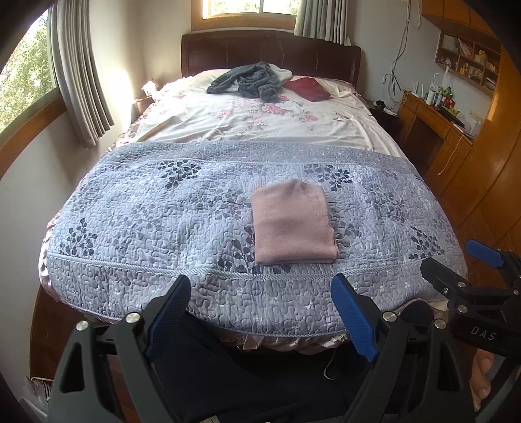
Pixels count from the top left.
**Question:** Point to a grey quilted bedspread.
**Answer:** (147,208)

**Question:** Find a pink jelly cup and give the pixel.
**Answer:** can't see any pink jelly cup

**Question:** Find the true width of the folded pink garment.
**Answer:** 21.6 cm

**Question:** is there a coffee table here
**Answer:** no

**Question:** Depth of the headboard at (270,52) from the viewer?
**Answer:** 139.8 cm

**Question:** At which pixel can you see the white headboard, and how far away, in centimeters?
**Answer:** not in view

